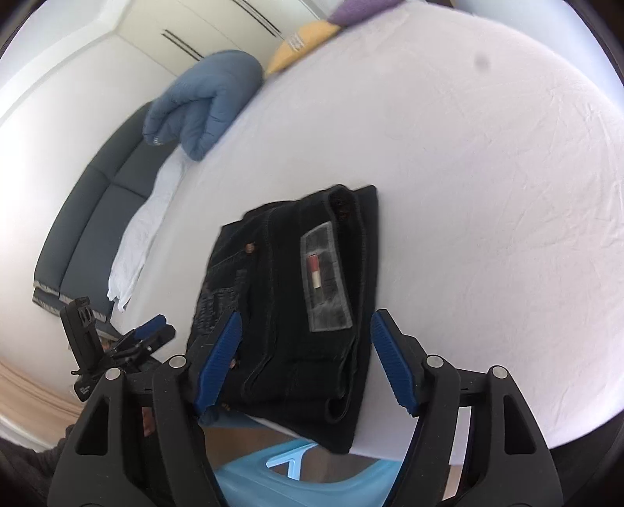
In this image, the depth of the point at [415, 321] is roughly 0.163 m.
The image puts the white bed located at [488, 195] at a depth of 0.158 m.
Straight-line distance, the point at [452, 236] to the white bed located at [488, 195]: 0.051 m.
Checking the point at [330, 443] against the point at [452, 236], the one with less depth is the point at [330, 443].
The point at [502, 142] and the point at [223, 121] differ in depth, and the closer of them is the point at [502, 142].
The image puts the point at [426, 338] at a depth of 0.151 m.
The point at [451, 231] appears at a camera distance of 0.172 m.
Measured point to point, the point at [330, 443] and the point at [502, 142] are 0.302 m apart.
